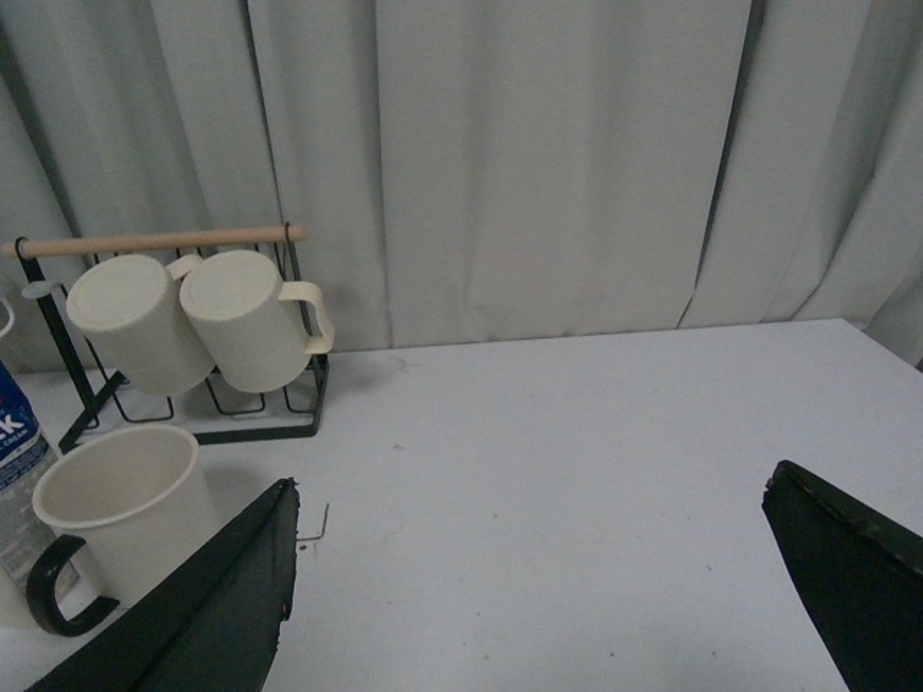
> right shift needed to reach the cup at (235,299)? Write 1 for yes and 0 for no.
0
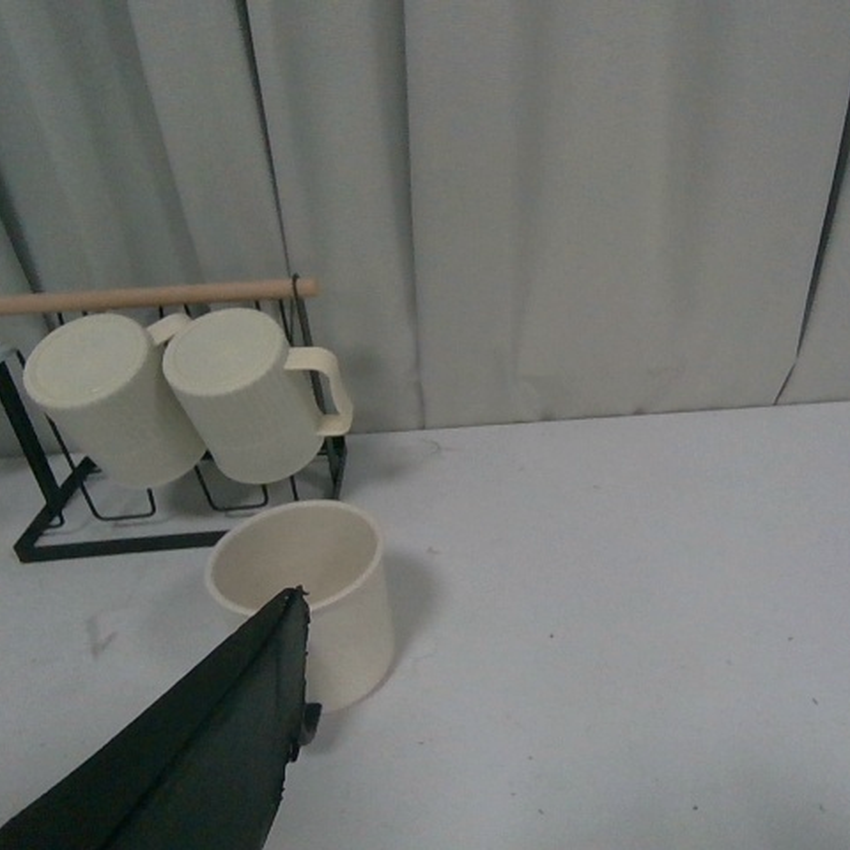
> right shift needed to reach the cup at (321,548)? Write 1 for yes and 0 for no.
0
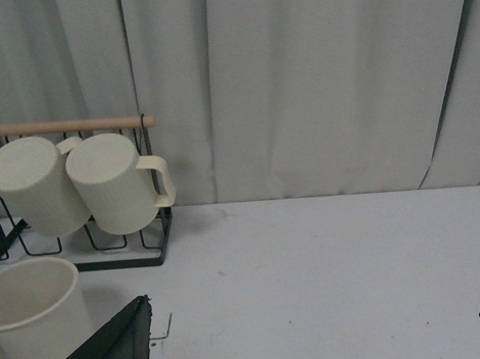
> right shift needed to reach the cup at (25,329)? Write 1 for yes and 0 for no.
0
